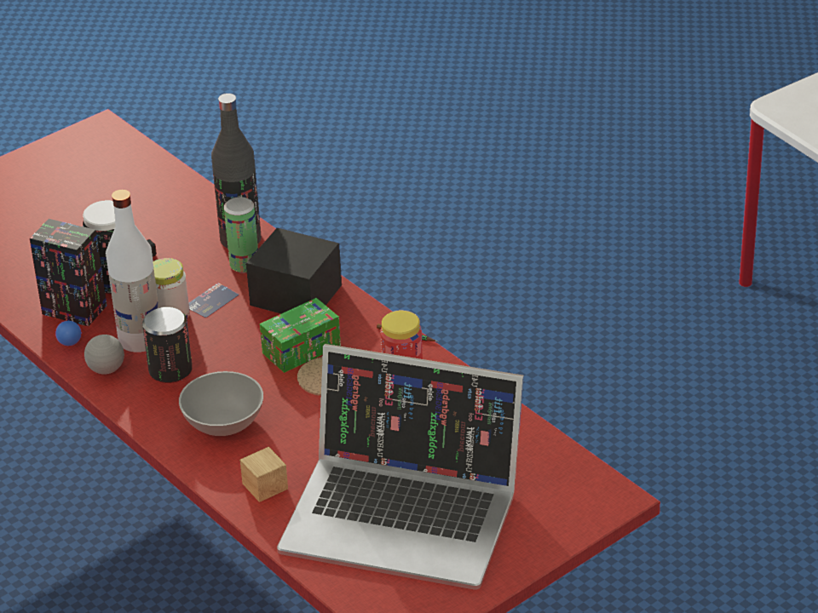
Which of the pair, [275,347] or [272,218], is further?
[272,218]

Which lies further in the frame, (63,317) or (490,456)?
(63,317)

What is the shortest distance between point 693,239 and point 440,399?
170.5cm

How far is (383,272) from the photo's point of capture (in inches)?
194.96

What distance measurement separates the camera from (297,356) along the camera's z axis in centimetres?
373.0

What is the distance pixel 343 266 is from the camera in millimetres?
4972

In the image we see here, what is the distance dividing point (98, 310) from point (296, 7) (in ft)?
7.212

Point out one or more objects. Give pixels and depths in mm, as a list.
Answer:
- card (212, 300): 3897 mm
- bottle (233, 166): 3901 mm

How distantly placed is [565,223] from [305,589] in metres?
1.924

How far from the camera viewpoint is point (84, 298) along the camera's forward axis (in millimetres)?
3811

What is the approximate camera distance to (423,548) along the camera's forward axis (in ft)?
11.046

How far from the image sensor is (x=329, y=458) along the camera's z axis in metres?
3.532

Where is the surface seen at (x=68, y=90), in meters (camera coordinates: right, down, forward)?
(-0.861, -0.546, 5.602)

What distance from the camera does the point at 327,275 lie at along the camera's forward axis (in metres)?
3.849

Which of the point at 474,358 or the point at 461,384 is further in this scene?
the point at 474,358

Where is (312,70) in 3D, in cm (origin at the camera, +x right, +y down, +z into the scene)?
(-24.6, -60.2, 564.3)

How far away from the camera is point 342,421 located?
350.2cm

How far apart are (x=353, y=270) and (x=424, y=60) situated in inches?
35.77
